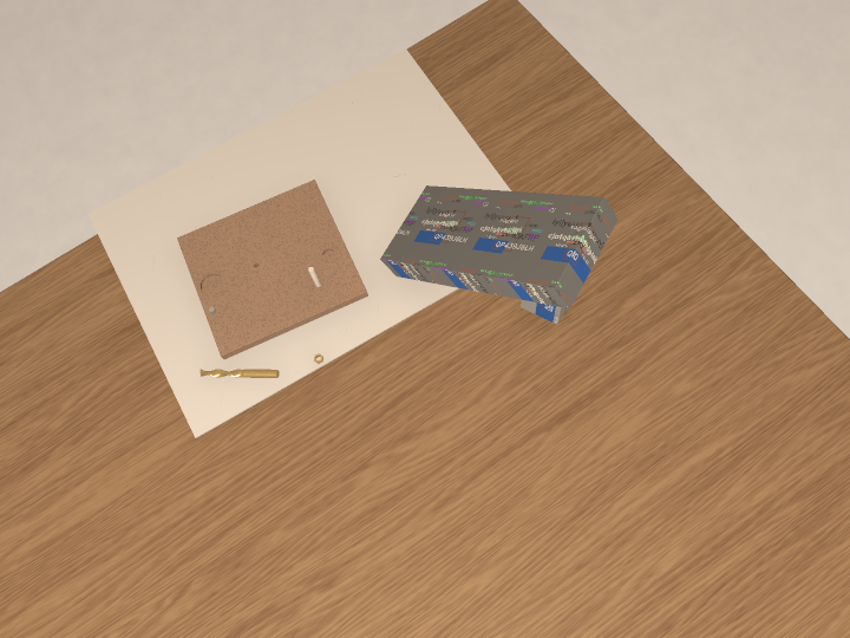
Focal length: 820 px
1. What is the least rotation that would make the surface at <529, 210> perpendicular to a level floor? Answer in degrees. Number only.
57
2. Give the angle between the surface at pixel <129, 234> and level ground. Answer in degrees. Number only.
0
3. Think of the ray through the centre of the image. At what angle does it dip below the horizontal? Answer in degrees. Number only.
67
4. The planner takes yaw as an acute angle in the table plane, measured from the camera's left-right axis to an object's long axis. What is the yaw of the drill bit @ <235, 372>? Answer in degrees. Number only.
2
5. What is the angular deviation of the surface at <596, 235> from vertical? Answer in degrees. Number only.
33
